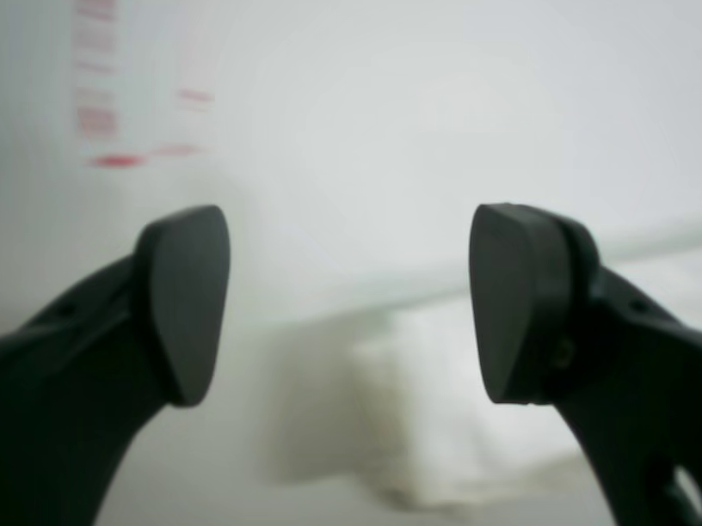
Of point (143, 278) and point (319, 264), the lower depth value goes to point (143, 278).
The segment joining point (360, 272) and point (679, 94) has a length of 20.0cm.
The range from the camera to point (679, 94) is 24.7cm.
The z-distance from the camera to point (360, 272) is 28.2cm.
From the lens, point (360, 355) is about 27.4cm away.
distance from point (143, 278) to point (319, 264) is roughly 21.0cm
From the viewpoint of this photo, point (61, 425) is 6.8cm away.
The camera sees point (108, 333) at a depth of 7.5cm.
